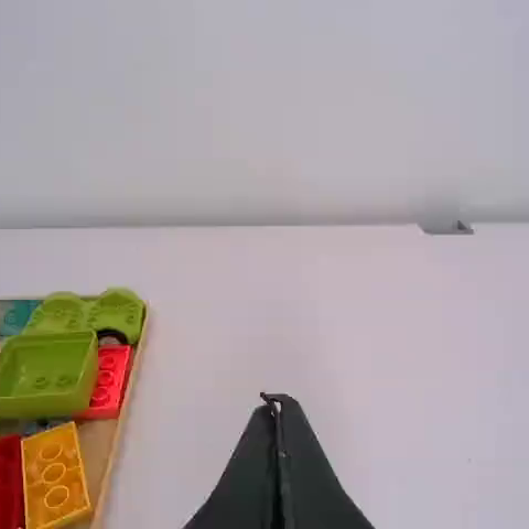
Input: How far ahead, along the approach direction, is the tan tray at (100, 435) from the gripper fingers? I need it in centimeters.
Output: approximately 14.4cm
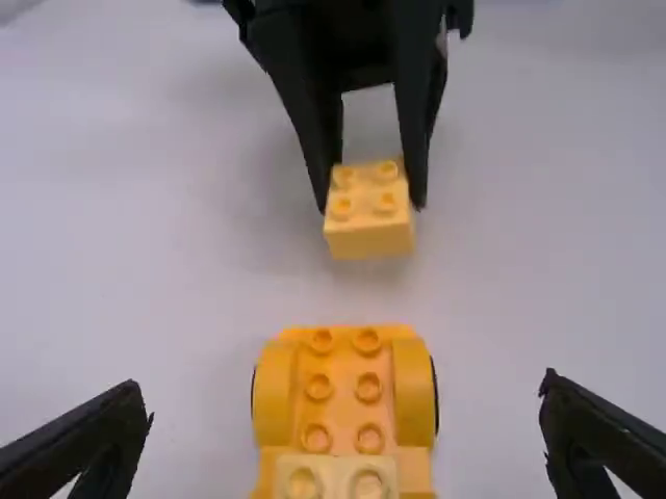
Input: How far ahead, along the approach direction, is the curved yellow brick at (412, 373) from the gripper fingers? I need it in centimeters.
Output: approximately 2.4cm
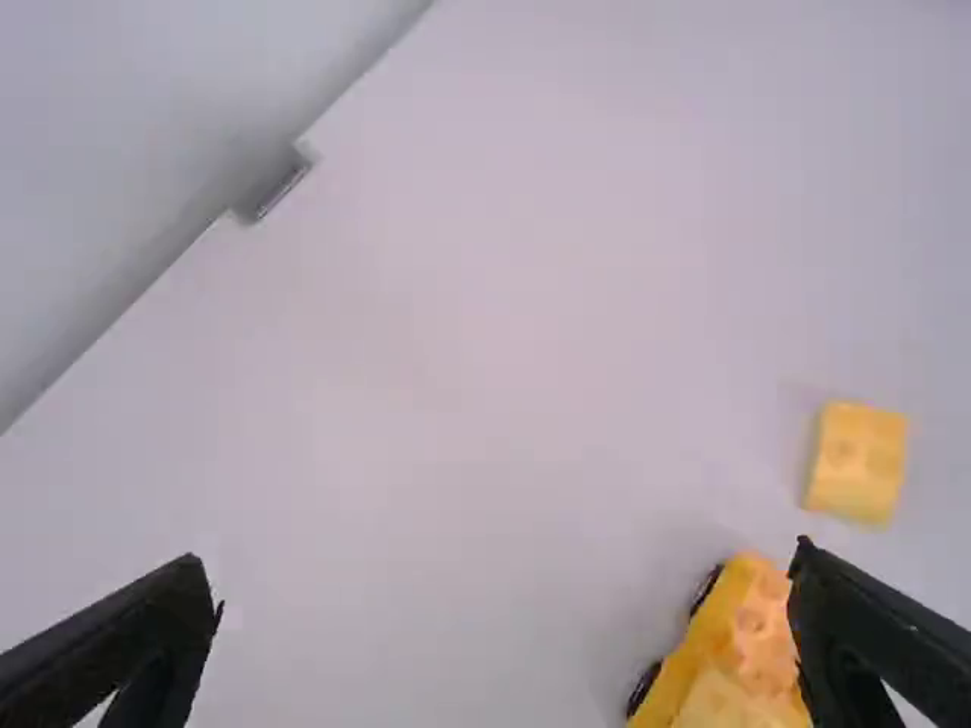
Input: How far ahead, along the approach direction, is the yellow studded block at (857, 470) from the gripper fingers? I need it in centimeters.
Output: approximately 13.5cm
